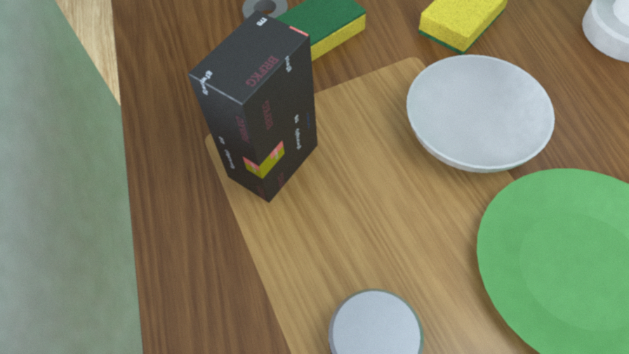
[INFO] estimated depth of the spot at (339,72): 25.0 in
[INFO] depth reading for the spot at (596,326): 17.9 in
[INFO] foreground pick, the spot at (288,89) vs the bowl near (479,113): The spot at (288,89)
